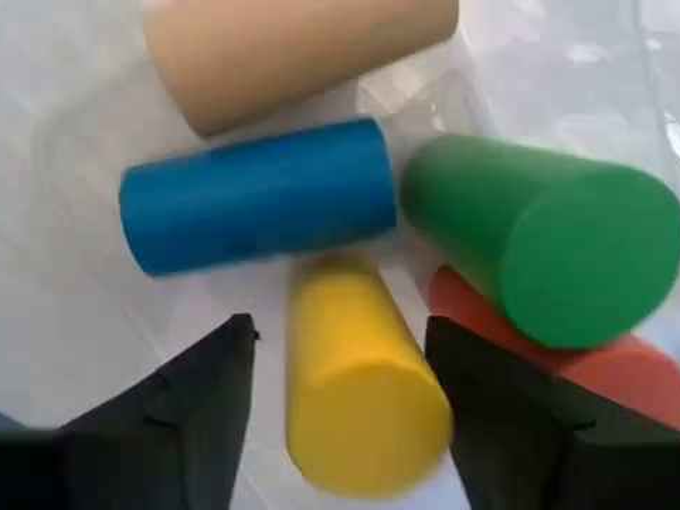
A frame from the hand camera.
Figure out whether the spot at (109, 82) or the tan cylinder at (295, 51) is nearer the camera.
tan cylinder at (295, 51)
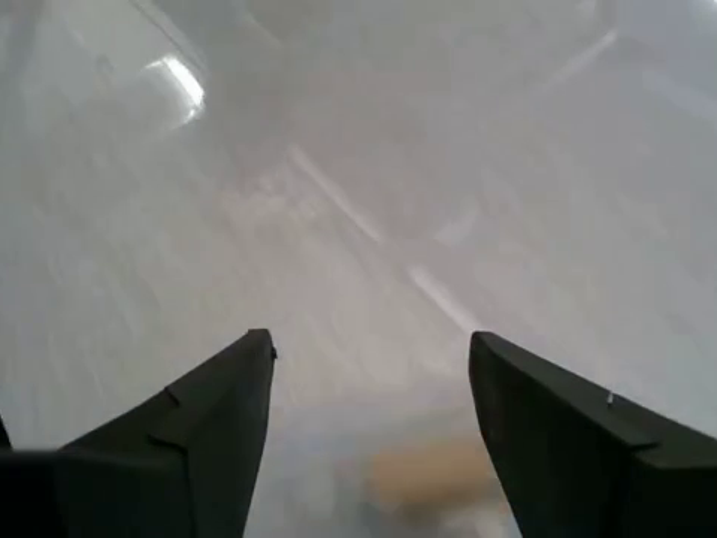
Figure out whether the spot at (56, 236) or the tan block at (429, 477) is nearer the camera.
tan block at (429, 477)
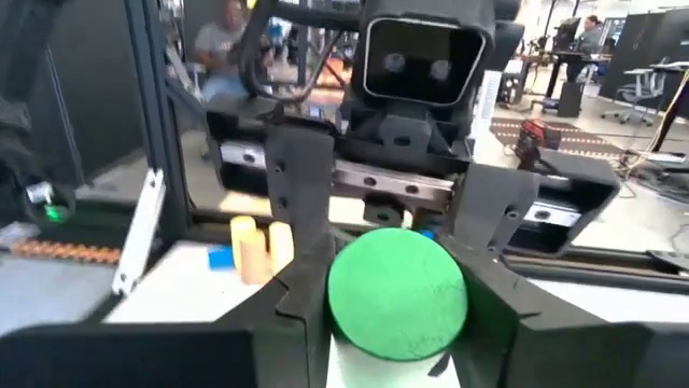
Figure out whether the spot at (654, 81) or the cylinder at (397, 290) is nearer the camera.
cylinder at (397, 290)
